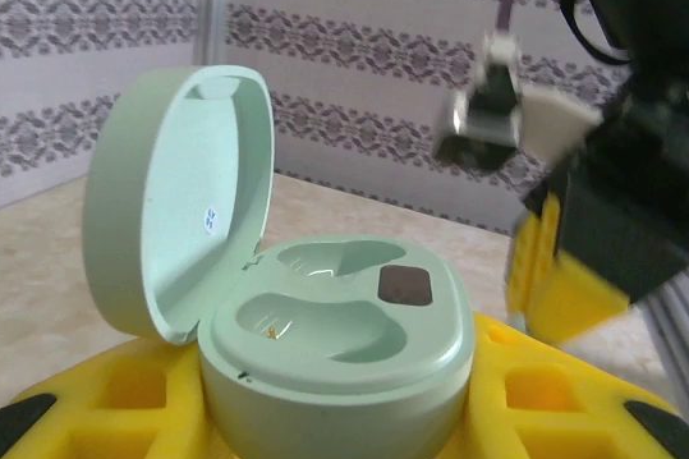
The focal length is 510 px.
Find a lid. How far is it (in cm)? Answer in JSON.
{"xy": [180, 173], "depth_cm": 8.3}
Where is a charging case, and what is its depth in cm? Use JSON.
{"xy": [334, 339], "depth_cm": 7.3}
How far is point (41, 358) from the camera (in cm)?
37.2
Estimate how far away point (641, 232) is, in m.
0.210
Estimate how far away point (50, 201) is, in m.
0.600
